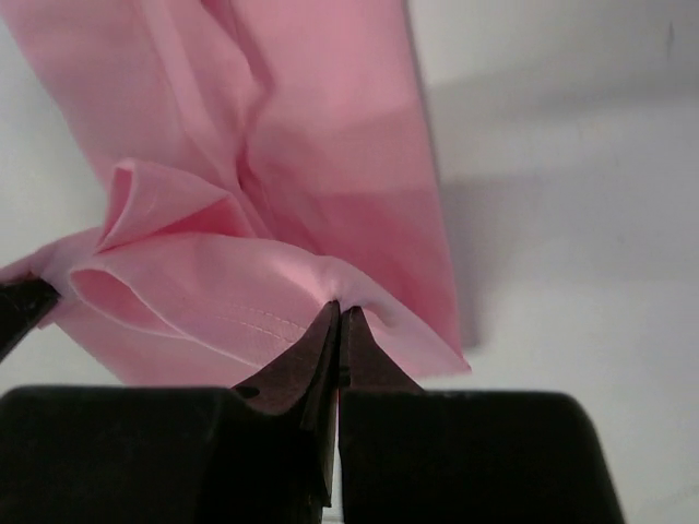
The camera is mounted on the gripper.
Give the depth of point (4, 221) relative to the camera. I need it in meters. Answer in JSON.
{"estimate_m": 0.328}
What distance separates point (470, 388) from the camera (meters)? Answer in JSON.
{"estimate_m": 0.306}
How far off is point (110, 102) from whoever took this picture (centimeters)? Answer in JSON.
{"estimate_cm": 25.8}
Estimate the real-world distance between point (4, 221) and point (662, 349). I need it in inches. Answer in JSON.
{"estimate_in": 18.6}
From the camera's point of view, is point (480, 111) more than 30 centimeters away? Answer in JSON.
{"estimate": false}
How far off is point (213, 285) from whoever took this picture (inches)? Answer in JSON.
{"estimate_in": 7.7}
